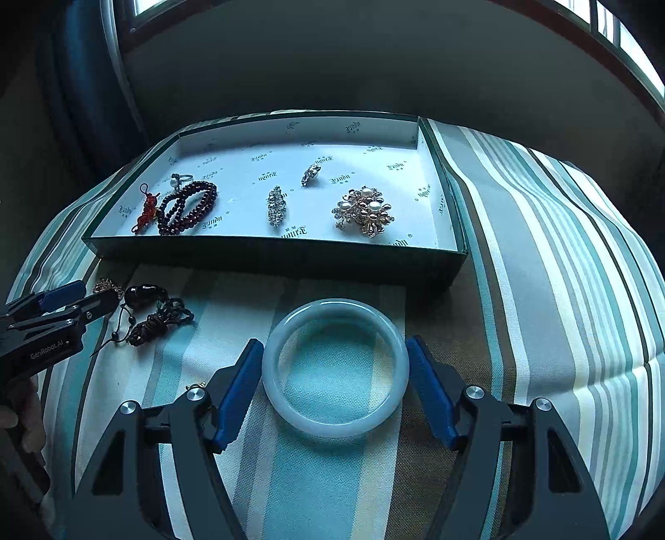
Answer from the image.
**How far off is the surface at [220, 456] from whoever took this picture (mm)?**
97 mm.

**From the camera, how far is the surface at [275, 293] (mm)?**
153 mm.

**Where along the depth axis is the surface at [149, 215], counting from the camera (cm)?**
19.6 cm.

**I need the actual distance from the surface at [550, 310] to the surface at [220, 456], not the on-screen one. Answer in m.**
0.225 m.

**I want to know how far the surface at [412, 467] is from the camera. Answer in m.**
0.091 m.

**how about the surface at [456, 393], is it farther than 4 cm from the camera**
Yes.

